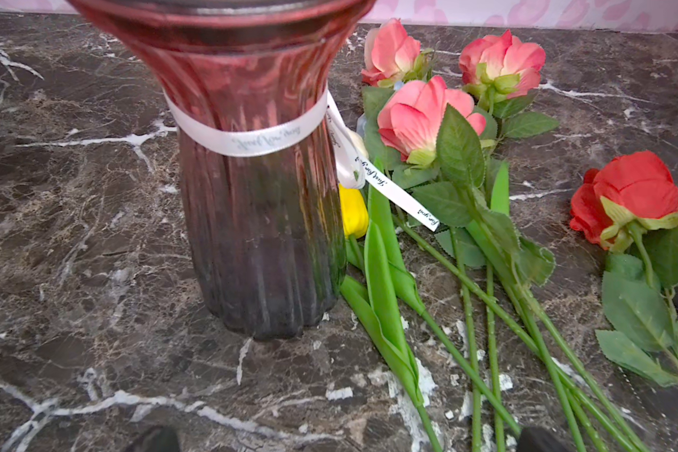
Pulling the red rose at (625, 193) to centre it in the picture: is the trailing edge its left or right side? -> Right
Which half of the picture (left or right) would you mask so that the red rose at (625, 193) disappears? -> Right
